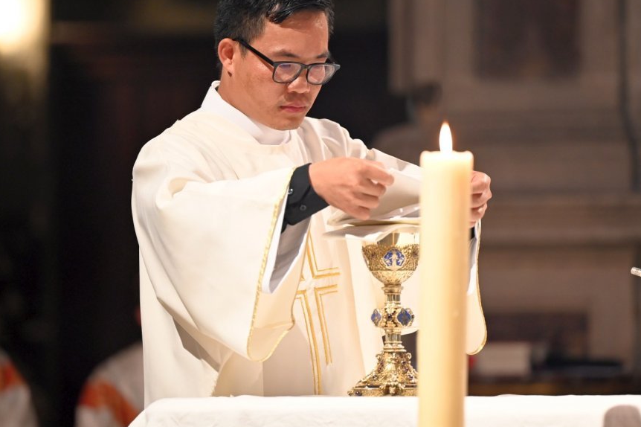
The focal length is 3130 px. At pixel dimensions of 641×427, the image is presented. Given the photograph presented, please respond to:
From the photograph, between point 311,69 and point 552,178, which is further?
point 552,178

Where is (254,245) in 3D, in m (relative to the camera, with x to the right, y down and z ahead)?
(-0.11, 0.05, 5.34)

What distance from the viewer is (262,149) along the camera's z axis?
653 cm

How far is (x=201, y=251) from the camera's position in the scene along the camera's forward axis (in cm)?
544

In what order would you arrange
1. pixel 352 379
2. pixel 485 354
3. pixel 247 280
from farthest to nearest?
pixel 485 354 → pixel 352 379 → pixel 247 280

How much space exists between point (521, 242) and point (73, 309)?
5.56 meters

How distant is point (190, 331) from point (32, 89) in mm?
12739

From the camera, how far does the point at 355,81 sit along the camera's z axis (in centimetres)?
1865

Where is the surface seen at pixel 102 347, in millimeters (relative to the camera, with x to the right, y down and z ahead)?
(-1305, 801, 18778)

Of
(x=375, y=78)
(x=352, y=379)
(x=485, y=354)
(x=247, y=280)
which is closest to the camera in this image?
(x=247, y=280)

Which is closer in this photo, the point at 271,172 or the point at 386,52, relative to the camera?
the point at 271,172

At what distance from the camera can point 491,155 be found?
13901 mm

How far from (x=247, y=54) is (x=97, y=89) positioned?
13.1 meters

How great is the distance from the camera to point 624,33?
14.1m

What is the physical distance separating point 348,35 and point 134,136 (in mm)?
1537

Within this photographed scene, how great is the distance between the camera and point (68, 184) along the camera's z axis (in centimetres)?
1890

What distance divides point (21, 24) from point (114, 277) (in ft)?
5.43

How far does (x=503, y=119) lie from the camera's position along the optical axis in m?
14.1

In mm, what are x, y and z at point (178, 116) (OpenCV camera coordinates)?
(-871, -596, 19220)

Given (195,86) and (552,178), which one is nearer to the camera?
(552,178)

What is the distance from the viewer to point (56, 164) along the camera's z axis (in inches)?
742

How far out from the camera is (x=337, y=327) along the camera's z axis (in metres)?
6.50

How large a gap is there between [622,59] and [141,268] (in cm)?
818
